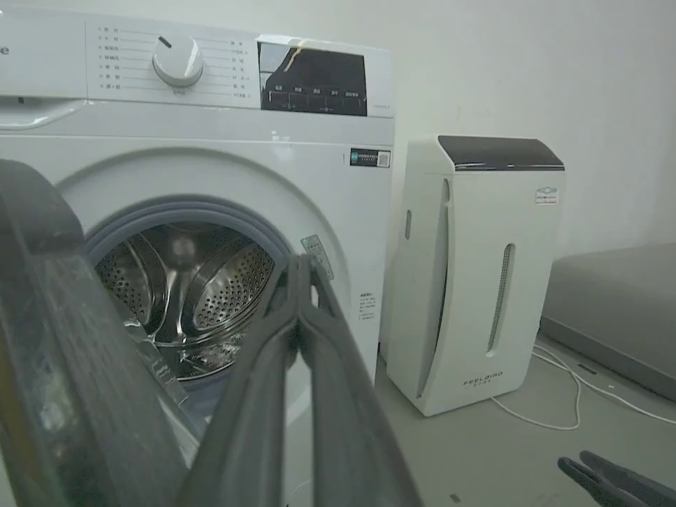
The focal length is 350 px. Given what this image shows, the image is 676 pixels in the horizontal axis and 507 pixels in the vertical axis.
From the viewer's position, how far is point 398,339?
3.441 feet

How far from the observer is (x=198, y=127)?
1.316ft

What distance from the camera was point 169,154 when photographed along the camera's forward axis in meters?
0.402

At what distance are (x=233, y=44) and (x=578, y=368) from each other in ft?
4.965

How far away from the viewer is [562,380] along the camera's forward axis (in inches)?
48.87

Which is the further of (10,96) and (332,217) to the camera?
(332,217)

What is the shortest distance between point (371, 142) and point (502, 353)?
2.643 ft

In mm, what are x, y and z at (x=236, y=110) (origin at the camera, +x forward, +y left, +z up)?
(414, 128, 180)

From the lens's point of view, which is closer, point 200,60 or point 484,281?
point 200,60

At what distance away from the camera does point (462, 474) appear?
2.779 feet

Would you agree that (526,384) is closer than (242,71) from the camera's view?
No

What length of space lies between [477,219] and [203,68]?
663 millimetres

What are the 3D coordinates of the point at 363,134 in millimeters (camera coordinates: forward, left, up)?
(488, -35, 169)

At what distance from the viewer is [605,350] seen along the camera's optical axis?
51.74 inches

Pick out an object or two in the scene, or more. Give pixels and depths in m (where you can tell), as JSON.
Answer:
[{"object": "white FEELBAIR appliance", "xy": [477, 267], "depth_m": 0.866}, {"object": "door", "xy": [34, 317]}]

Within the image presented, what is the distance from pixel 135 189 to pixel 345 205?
0.279 metres

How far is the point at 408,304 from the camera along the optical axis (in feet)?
3.230

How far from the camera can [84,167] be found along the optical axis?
36.0 centimetres
